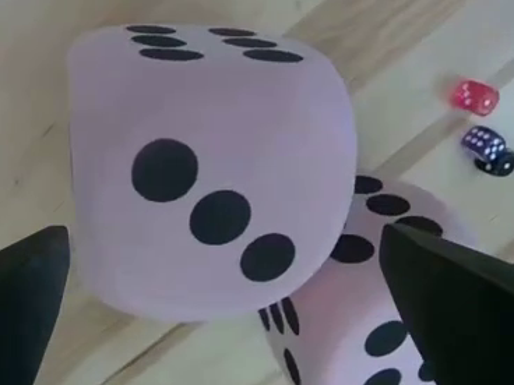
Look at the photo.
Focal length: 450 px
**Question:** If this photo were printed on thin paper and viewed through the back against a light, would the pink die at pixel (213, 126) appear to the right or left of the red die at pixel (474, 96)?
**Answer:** right

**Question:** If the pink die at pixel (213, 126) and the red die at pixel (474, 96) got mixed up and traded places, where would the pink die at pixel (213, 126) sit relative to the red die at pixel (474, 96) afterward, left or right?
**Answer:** right

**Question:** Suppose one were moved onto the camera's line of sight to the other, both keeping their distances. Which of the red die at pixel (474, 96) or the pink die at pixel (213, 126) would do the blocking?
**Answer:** the pink die

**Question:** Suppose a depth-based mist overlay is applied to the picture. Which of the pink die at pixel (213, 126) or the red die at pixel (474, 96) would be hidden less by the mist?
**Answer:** the pink die

